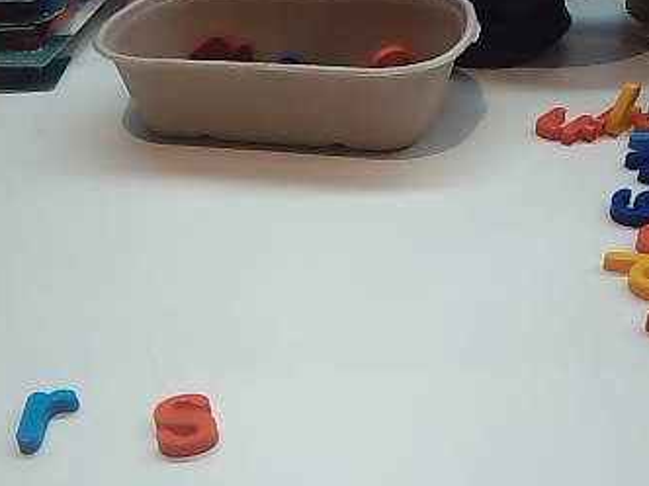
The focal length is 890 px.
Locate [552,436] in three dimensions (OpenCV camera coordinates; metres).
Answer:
(0.071, 0.060, 0.277)

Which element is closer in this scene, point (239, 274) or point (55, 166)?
point (239, 274)

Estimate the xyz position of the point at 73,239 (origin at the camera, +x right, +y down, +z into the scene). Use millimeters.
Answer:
(-110, -2, 387)

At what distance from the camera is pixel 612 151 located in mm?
427

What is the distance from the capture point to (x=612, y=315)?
32.6cm

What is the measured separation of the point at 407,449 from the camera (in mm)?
274

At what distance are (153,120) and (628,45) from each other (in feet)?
0.911

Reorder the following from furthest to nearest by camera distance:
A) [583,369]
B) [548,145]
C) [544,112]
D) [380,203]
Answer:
[544,112], [548,145], [380,203], [583,369]

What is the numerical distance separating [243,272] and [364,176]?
90 mm

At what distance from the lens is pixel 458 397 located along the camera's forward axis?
0.294m

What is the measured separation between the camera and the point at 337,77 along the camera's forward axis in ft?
1.331

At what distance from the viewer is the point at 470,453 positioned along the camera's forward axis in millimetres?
272

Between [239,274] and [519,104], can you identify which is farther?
[519,104]

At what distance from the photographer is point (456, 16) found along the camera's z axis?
461mm

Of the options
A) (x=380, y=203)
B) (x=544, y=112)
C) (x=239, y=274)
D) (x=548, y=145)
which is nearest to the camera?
(x=239, y=274)

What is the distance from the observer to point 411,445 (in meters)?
0.276

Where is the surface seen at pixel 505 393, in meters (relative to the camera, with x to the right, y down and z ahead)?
(0.060, 0.050, 0.294)

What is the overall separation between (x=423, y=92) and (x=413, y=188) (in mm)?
44

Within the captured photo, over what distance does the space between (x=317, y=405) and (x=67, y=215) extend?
0.174 m

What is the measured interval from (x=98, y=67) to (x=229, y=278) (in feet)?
0.816

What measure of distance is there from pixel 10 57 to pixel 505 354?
0.361 meters

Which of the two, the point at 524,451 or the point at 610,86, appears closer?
the point at 524,451

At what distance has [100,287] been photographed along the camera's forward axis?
35.6 centimetres
